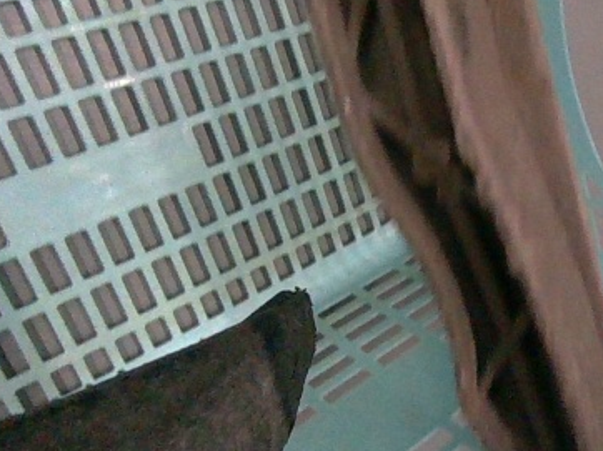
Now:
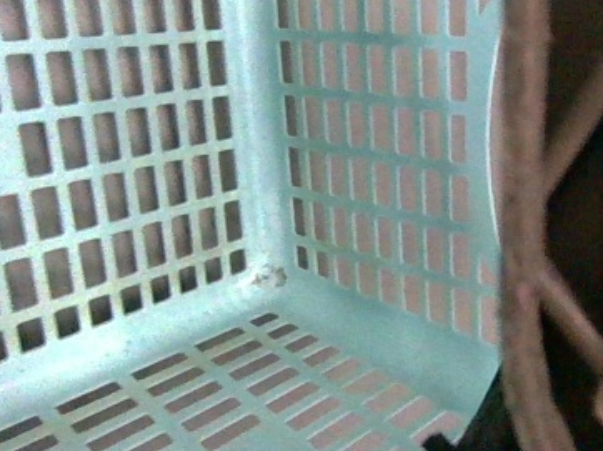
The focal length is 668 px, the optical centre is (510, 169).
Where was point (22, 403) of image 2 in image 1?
out of view
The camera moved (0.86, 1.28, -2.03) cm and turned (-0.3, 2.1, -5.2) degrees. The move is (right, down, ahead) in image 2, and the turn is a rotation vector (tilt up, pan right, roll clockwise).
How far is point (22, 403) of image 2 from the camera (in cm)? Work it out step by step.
In image 1: out of view, so can't triangulate
Depth ≈ 28.0 cm
